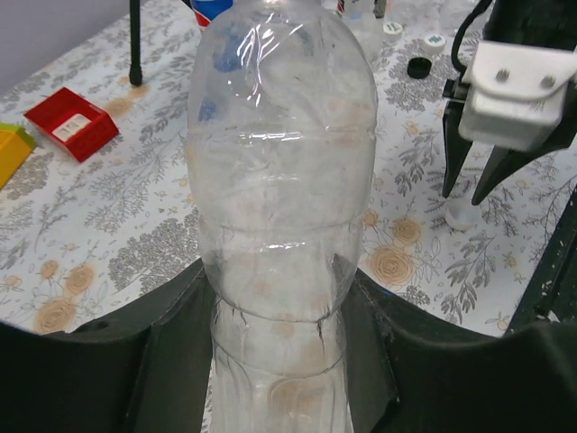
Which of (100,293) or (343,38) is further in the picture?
(100,293)

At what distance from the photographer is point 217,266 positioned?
0.105 meters

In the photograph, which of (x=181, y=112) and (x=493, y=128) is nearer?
(x=493, y=128)

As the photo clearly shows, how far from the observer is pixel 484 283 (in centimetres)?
32.1

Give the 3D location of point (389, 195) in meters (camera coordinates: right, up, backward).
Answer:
(0.116, 0.026, -0.377)

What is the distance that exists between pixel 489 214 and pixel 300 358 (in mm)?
330

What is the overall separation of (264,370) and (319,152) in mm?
66

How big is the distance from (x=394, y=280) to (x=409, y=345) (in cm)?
28.2

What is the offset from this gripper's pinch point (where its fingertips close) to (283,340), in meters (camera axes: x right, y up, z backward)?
(0.002, -0.017, 0.048)

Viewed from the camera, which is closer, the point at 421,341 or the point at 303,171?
the point at 421,341

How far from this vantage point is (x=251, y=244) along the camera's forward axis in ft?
0.318

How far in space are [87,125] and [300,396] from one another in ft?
1.403

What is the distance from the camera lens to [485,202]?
0.364 m

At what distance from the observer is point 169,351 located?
8.4 centimetres

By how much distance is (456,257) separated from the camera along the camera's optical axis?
336 mm

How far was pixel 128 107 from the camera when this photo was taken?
1.582 feet

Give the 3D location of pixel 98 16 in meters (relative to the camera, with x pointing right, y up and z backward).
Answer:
(-0.306, 0.340, -0.585)

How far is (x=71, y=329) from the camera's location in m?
0.329

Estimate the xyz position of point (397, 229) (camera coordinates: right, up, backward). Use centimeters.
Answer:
(11.6, -1.0, -35.5)

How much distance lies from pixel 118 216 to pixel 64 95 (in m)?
0.212

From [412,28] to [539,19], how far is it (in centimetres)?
34.5

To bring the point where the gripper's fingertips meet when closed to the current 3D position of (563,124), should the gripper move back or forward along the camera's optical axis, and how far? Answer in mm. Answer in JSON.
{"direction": "forward", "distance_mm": 27}

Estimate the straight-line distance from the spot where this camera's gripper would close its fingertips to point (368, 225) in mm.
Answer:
230

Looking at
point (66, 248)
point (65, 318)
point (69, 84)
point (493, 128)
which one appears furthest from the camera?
point (69, 84)

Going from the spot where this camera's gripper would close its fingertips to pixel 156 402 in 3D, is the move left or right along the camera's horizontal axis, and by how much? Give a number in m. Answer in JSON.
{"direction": "left", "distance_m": 0.026}

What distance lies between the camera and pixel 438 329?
7.3 cm

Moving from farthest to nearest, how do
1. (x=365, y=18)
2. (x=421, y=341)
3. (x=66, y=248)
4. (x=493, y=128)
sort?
(x=365, y=18)
(x=66, y=248)
(x=493, y=128)
(x=421, y=341)
